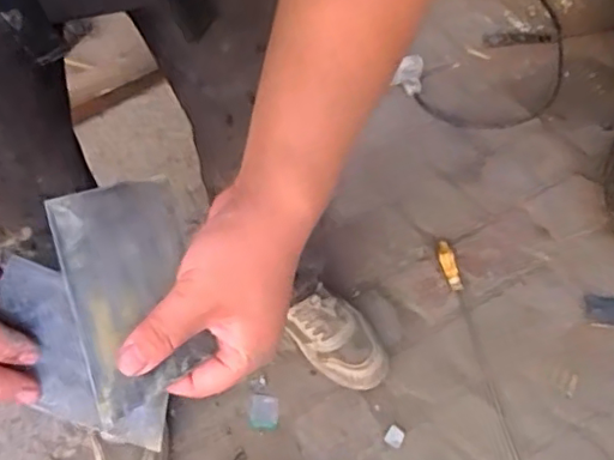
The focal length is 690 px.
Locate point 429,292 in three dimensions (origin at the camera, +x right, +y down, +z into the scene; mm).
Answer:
(202, 104, 1154)

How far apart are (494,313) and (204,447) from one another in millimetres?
506

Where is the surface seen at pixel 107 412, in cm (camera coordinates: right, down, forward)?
(-10.9, 10.0, 36.8)

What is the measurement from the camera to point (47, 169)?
0.66 m

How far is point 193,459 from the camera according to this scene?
100.7cm

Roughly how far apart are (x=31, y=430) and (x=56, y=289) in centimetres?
73.0

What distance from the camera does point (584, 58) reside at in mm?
1444

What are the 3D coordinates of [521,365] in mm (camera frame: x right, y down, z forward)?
(328, 210, 1086)

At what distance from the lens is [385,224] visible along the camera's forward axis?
1236mm

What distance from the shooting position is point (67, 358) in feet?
1.26

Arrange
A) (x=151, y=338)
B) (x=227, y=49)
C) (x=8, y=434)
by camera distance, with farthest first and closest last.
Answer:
(x=8, y=434)
(x=227, y=49)
(x=151, y=338)

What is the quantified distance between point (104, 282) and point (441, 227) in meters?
0.92

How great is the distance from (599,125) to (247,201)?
1.12 metres

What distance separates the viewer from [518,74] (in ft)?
4.69

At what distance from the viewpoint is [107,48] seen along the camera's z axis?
4.323 feet

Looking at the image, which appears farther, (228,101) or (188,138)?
(188,138)

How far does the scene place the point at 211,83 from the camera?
2.079 ft

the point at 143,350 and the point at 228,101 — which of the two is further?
the point at 228,101

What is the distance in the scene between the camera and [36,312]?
1.246 ft

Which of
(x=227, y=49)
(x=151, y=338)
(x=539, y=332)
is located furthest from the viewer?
(x=539, y=332)

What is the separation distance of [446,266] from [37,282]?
0.88 metres

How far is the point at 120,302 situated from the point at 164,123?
38.02 inches

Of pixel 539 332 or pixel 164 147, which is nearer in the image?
pixel 539 332
